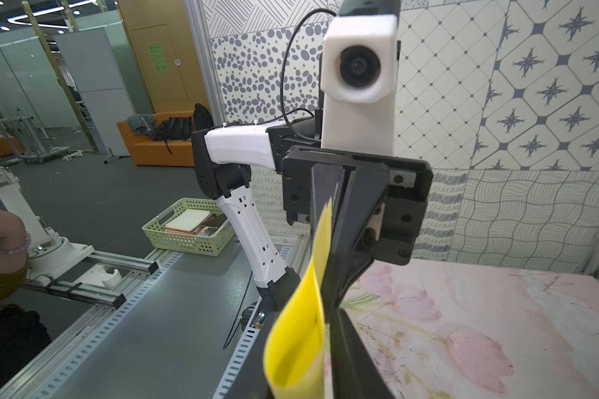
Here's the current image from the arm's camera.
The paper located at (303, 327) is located 3 cm from the end effector's fingertips.
